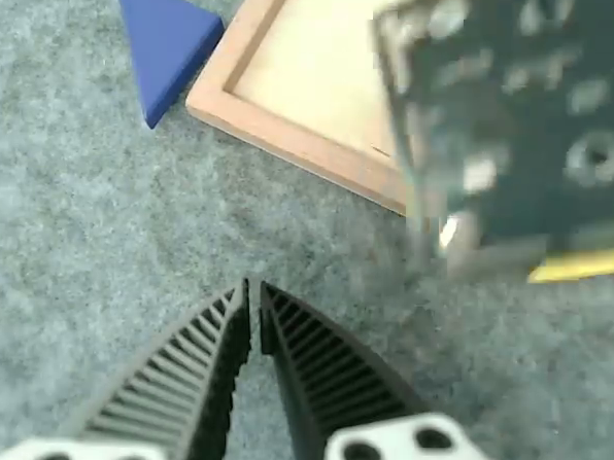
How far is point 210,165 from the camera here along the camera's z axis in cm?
15.1

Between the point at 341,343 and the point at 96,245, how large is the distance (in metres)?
0.091

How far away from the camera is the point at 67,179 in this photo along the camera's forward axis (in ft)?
0.498

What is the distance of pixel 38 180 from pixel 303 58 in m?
0.096

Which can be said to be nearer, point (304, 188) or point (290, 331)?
point (290, 331)

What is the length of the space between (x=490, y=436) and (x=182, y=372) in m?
0.093

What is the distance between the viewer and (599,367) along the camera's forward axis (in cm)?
13.6

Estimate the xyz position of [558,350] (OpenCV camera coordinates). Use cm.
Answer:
(7.2, 3.5, 13.7)

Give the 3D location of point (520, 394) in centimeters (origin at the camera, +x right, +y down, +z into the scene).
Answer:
(6.1, 4.7, 13.6)

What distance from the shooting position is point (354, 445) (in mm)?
74

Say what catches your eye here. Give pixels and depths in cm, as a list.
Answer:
- tray [309, 140]: 14.3 cm

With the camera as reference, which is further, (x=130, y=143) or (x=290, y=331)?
(x=130, y=143)

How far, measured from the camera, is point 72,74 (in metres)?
0.155

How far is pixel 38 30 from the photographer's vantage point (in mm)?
156

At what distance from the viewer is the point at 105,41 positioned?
0.511ft

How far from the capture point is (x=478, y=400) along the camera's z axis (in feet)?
0.445

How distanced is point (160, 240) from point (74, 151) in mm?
42

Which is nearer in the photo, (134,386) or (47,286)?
(134,386)
